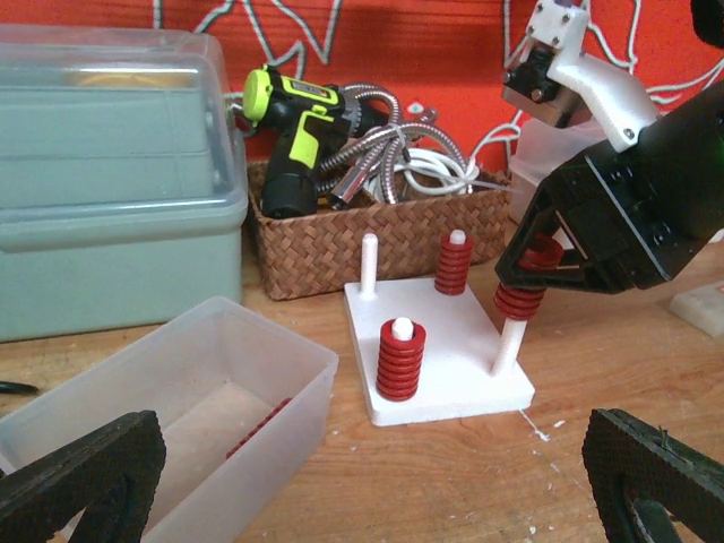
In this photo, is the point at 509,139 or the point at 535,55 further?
the point at 509,139

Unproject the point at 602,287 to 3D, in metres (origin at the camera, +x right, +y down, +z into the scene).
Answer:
(0.113, 0.005, 0.212)

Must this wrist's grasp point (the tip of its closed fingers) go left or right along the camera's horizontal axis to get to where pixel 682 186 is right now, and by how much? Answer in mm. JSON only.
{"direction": "right", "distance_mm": 126}

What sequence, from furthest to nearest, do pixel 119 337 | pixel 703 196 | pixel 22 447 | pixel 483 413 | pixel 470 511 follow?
pixel 119 337, pixel 483 413, pixel 470 511, pixel 22 447, pixel 703 196

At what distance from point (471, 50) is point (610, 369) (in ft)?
1.36

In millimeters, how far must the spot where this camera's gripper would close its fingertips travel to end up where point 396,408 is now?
213

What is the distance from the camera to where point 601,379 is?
351 mm

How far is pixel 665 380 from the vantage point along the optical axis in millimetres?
353

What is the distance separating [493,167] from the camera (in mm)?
644

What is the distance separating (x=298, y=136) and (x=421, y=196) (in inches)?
5.64

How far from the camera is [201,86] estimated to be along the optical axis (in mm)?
308

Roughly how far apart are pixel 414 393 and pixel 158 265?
0.718ft

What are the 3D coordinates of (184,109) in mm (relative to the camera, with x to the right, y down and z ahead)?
(-130, -118, 308)

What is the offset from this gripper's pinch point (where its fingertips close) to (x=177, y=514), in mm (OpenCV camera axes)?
(-80, 63, 83)

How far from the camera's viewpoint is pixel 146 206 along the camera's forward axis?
0.31 m

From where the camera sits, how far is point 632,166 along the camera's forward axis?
0.19 meters

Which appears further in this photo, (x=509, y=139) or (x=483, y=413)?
(x=509, y=139)

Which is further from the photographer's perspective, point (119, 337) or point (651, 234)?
point (119, 337)

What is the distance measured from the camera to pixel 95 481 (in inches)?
2.92

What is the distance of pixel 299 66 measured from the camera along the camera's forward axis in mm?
518

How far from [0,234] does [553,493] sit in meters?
0.40

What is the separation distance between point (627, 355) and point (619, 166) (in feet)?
0.80

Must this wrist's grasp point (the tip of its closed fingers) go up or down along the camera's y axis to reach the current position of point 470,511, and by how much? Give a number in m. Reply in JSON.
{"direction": "down", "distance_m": 0.103}

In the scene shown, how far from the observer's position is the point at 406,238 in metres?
0.43

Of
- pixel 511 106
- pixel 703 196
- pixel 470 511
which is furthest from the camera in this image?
pixel 511 106

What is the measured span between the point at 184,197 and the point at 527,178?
0.40 meters

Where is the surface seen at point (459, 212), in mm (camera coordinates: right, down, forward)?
(89, -64, 437)
